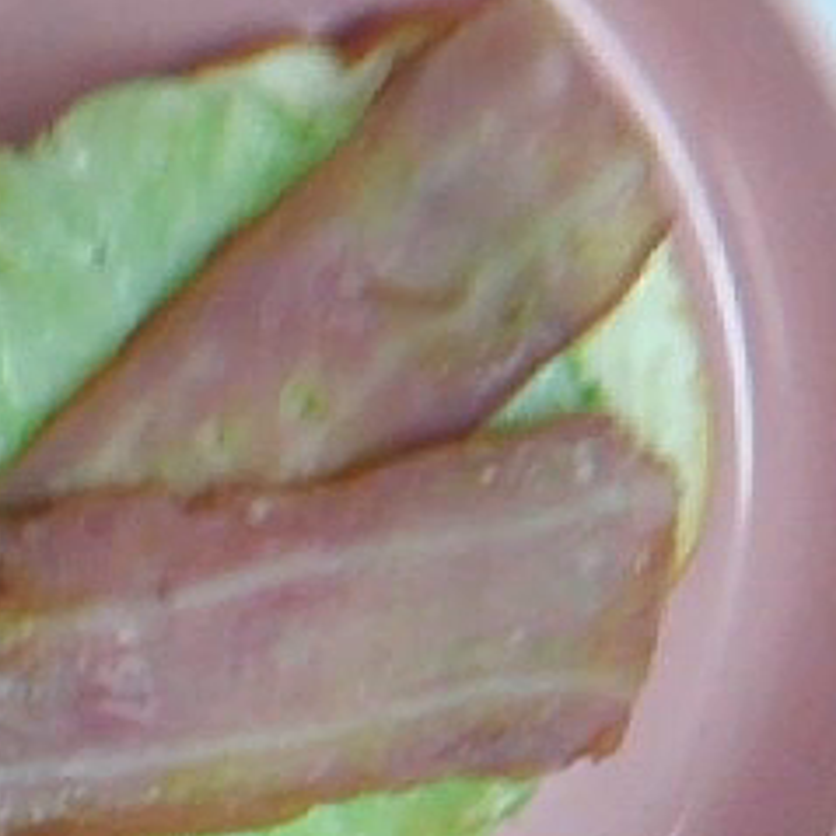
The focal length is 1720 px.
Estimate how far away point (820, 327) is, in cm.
26.4
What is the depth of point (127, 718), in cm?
22.0
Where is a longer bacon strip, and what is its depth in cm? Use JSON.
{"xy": [96, 669], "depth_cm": 21.9}
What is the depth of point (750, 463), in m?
0.27
